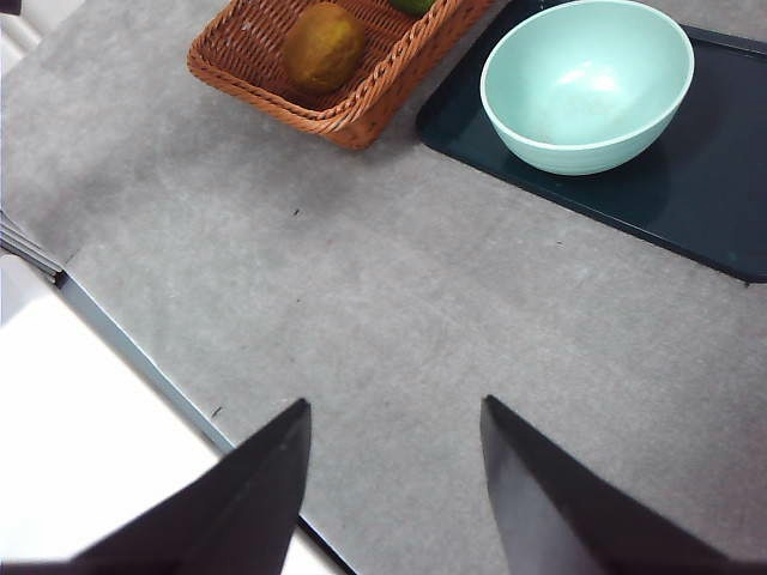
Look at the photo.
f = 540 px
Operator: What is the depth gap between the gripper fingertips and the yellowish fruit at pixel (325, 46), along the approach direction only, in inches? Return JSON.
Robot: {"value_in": 13.9}
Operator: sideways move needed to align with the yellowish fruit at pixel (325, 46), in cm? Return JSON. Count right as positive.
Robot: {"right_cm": -5.2}
